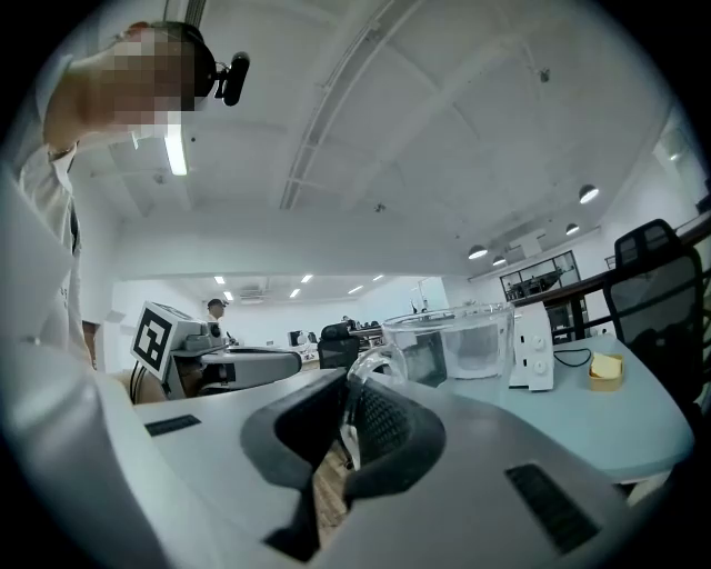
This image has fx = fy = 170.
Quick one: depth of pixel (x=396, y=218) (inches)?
The camera is 158.1 inches from pixel (x=396, y=218).
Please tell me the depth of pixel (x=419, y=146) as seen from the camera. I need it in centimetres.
The camera is 224.2 centimetres from pixel (x=419, y=146).
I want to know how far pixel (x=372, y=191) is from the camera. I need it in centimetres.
It's 310.5 centimetres away.
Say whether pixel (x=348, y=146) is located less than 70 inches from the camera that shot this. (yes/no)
No
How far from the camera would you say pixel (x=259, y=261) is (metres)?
Pixel (x=259, y=261) sits about 2.598 metres away.
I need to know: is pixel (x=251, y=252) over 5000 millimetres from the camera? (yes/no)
No
